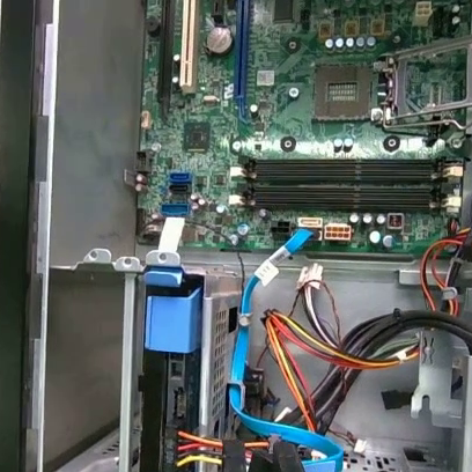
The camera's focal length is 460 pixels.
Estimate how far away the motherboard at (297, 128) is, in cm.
33.5
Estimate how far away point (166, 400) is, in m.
0.225
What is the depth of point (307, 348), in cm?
28.2
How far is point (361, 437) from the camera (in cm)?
35.2
